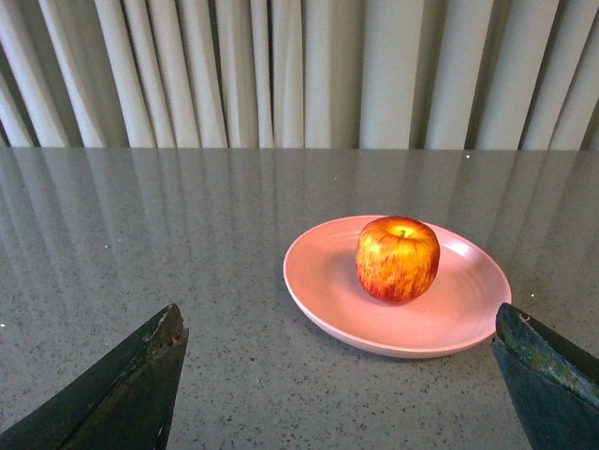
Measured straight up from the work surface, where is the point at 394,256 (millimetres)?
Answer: 60 mm
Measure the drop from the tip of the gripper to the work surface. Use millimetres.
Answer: 151 mm
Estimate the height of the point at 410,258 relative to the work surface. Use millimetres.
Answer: 60 mm
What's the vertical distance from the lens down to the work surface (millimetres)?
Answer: 220 mm
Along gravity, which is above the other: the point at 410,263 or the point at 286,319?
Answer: the point at 410,263
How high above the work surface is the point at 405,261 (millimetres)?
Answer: 58 mm
